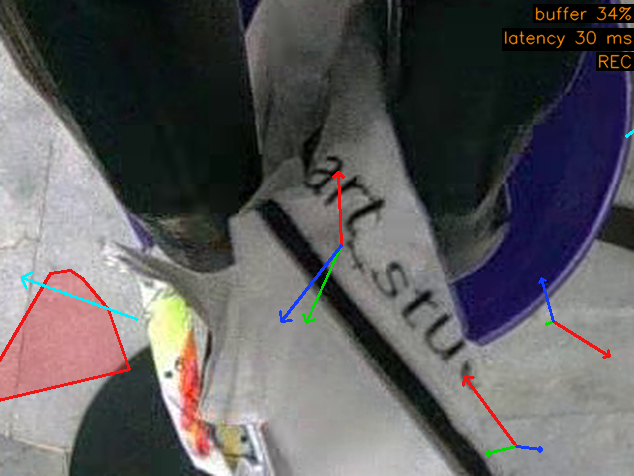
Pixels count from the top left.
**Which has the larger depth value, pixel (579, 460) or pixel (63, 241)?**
pixel (579, 460)

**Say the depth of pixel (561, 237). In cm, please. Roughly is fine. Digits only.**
40

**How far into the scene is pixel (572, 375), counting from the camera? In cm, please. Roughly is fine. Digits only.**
74

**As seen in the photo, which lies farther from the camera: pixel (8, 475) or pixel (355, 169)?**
pixel (8, 475)

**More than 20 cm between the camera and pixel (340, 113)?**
No.

